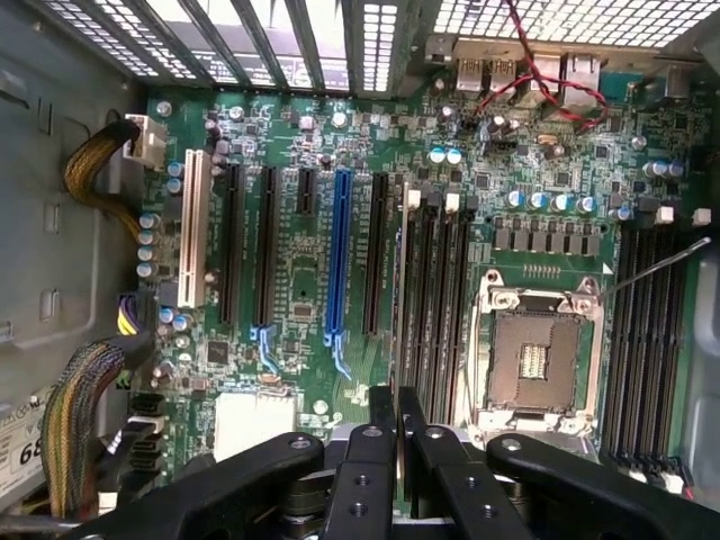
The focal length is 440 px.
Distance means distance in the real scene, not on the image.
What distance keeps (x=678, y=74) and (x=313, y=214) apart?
203 millimetres

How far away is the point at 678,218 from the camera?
0.23 metres

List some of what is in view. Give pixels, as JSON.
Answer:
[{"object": "ram", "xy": [402, 294]}]

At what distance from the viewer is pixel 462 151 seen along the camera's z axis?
25.0 centimetres

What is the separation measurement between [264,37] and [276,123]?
0.217 feet

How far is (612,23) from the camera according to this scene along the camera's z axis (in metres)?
0.19

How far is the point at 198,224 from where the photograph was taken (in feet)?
0.79

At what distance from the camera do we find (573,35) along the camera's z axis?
20.3 cm

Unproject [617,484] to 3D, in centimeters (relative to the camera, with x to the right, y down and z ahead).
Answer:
(5.1, 4.1, 8.6)

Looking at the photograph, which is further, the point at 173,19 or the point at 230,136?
the point at 230,136

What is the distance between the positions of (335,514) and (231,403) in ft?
0.62

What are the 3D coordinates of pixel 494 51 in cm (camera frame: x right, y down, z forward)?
(6.8, -11.3, 22.1)

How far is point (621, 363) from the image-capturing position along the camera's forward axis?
9.91 inches

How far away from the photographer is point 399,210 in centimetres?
25.1

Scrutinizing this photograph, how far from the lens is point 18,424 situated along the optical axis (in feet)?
0.60

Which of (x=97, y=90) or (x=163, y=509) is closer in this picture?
(x=163, y=509)

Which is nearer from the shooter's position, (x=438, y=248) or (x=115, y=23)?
(x=115, y=23)

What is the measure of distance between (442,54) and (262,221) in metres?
0.13
